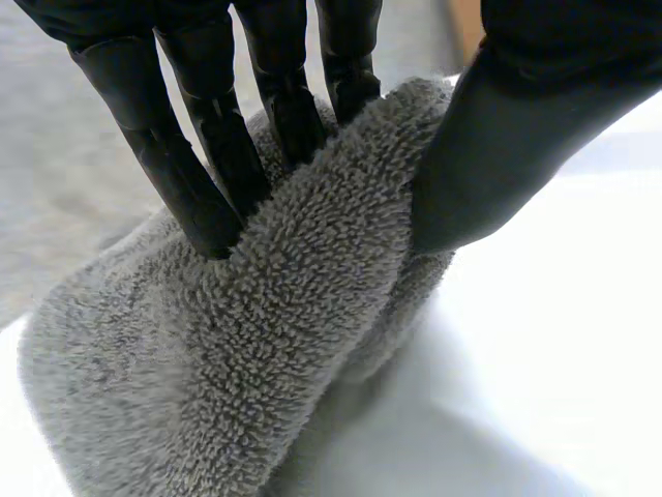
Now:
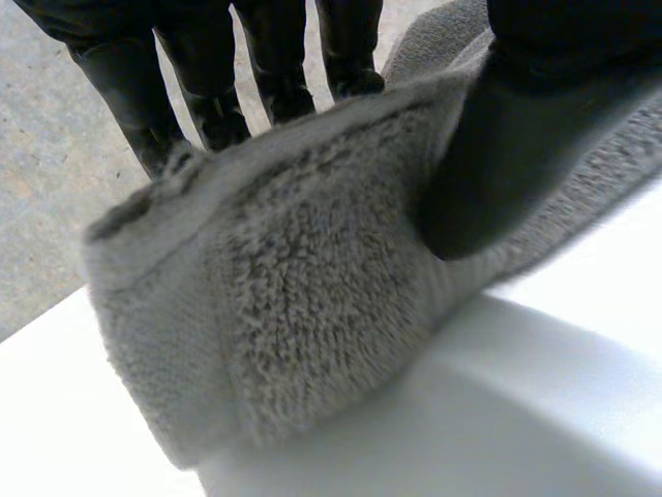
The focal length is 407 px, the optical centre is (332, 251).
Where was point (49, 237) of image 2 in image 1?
out of view
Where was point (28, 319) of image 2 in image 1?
out of view
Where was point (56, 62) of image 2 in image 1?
out of view
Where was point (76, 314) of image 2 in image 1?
out of view
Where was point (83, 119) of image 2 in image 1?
out of view
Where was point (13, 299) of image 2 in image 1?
out of view
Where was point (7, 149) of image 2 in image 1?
out of view
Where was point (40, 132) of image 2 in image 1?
out of view
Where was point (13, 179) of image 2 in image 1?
out of view
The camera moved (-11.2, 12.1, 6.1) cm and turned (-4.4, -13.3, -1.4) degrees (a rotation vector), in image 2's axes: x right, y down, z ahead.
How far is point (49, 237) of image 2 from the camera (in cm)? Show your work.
Match in image 1: out of view, so can't triangulate
Depth by eye: about 54.5 cm
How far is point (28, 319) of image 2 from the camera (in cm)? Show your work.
Match in image 1: out of view, so can't triangulate
Depth by eye: about 54.8 cm
